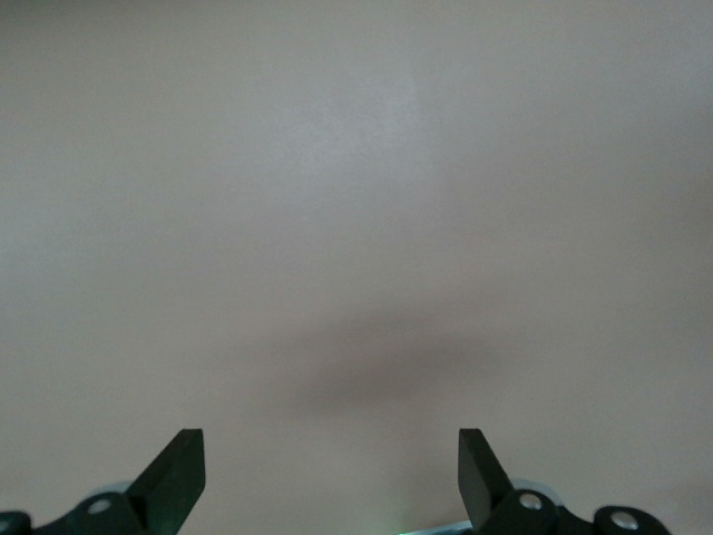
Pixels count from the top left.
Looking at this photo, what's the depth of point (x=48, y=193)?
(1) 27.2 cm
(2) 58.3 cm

2

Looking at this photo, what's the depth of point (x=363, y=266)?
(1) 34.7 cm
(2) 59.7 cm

2

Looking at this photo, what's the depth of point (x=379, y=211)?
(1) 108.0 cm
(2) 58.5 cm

2

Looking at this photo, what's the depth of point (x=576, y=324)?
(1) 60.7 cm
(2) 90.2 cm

1

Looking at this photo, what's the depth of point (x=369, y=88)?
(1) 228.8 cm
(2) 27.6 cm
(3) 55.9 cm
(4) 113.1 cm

3

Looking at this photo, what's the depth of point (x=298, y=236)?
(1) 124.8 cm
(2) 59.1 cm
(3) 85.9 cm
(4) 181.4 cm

2

